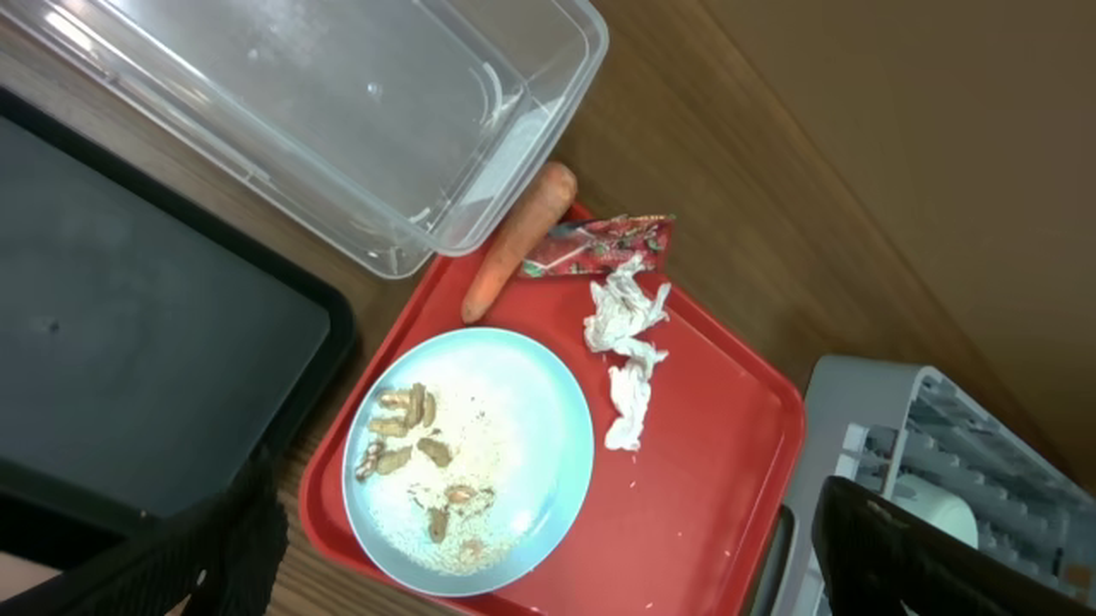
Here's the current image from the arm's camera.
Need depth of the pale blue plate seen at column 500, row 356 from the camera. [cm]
40.7 cm
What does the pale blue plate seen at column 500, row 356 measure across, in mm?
184 mm
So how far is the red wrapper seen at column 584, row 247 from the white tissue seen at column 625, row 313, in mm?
63 mm
